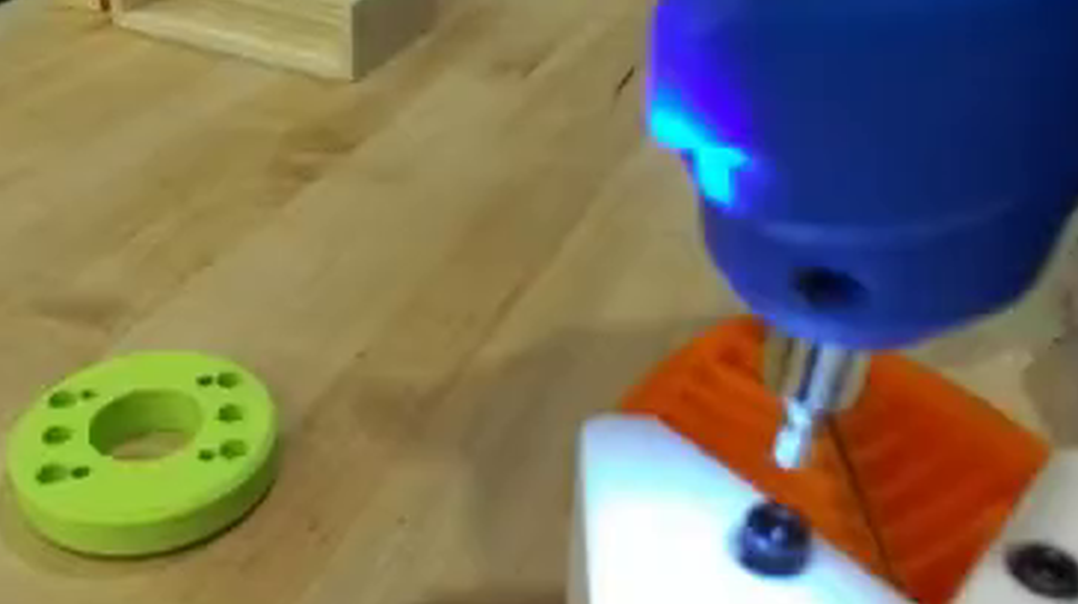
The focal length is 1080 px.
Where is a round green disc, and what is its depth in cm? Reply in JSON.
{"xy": [140, 451], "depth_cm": 38.5}
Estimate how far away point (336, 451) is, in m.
0.398
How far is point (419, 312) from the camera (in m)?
0.474
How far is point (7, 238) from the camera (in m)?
0.502
